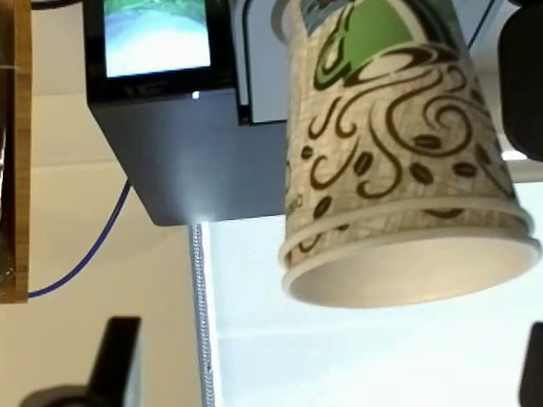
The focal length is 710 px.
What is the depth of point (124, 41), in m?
0.385
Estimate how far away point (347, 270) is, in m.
0.278
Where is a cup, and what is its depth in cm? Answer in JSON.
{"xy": [409, 223], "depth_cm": 21.6}
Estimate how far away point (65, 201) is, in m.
1.026
